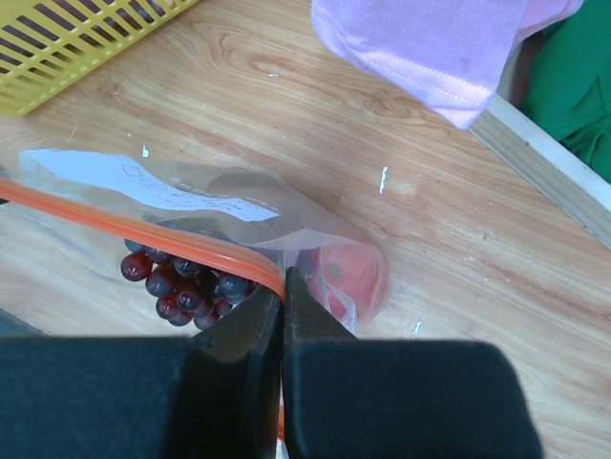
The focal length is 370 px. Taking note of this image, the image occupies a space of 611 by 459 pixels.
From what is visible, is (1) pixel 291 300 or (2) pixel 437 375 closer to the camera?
(2) pixel 437 375

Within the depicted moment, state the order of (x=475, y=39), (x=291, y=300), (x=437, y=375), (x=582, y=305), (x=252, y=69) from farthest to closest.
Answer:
(x=252, y=69), (x=582, y=305), (x=475, y=39), (x=291, y=300), (x=437, y=375)

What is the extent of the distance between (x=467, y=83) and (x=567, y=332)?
0.942 ft

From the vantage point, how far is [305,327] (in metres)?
0.085

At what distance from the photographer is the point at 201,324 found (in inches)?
10.87

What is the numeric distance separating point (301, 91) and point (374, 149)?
96mm

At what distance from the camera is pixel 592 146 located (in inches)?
11.50

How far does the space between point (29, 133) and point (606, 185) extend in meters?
0.570

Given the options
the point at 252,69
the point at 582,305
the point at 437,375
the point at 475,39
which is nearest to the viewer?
the point at 437,375

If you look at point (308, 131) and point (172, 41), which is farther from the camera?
point (172, 41)

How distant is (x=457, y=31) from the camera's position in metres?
0.131

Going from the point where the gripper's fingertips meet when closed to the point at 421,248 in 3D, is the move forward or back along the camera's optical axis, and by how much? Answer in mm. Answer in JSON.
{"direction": "forward", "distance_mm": 201}

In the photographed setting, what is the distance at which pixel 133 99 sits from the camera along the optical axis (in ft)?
1.329

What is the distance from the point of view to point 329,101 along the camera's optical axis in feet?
1.220

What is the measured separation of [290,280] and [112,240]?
34.0 centimetres

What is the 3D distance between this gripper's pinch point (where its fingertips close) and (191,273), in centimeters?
13.2

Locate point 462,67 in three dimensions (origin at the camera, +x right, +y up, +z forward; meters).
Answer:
(0.063, 0.063, 0.146)

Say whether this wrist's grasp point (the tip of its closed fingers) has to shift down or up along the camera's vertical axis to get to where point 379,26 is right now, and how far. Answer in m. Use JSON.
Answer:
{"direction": "up", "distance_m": 0.101}

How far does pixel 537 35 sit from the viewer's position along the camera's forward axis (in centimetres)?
33.2

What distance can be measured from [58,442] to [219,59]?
16.48 inches

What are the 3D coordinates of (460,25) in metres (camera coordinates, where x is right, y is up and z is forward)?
(0.055, 0.070, 0.128)

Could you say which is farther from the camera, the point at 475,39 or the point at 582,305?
the point at 582,305

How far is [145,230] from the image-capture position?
0.447 ft

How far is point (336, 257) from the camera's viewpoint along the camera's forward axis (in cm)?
31.0

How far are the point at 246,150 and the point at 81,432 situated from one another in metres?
0.368

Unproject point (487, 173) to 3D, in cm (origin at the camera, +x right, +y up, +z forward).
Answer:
(17.3, 5.0, 34.5)

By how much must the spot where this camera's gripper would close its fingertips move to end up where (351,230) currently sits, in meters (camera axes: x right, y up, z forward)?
(0.053, 0.016, 0.201)
